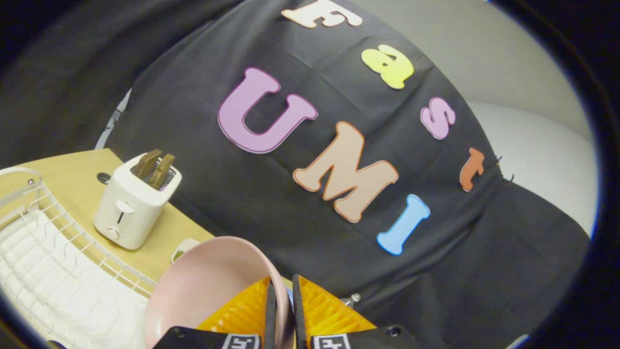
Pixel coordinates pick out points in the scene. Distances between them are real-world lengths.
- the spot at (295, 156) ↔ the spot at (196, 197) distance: 16.2 inches
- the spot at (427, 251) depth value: 34.4 inches
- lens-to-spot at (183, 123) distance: 26.5 inches
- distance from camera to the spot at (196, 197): 28.4 inches
